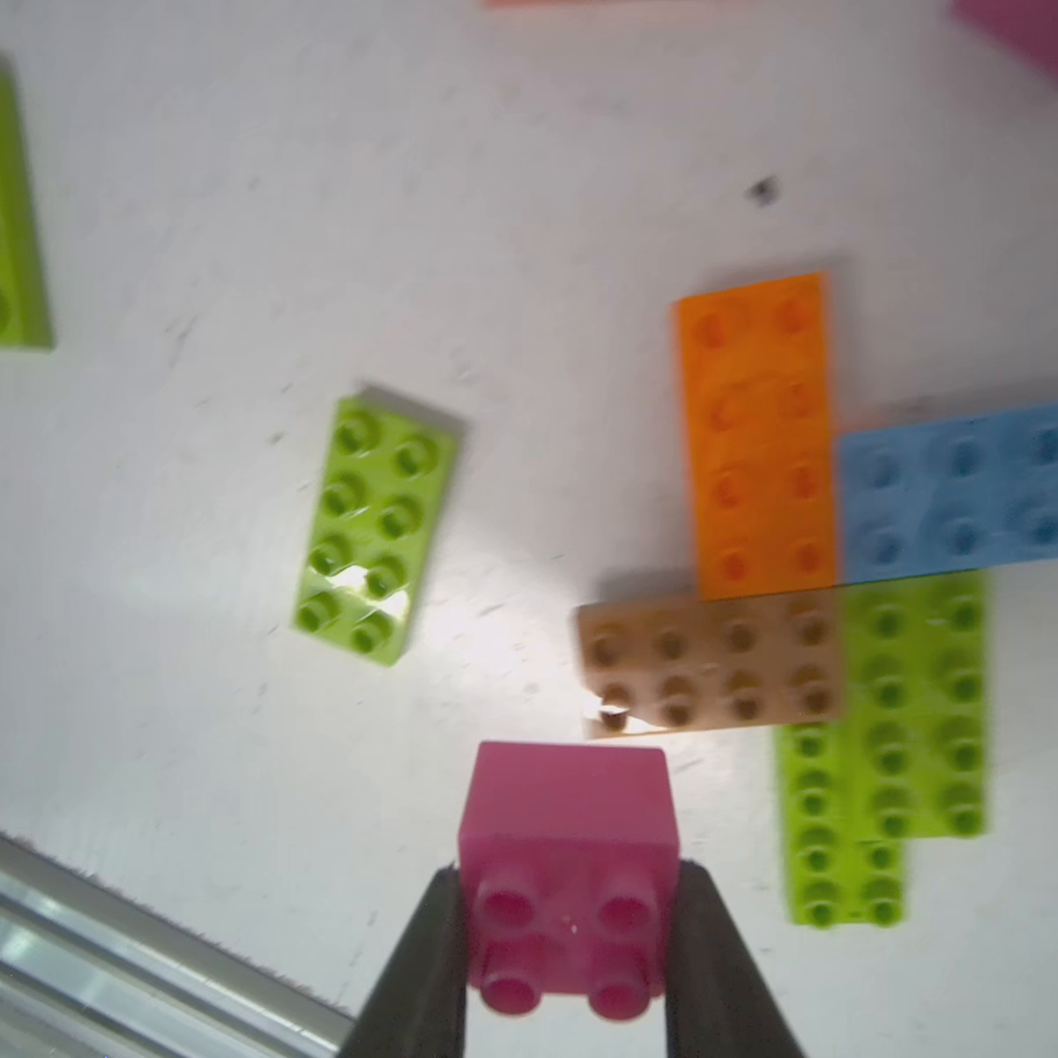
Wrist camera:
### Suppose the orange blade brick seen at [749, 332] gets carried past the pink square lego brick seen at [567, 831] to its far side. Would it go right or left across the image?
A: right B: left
B

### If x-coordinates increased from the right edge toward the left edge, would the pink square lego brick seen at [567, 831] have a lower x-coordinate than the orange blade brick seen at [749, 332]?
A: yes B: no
B

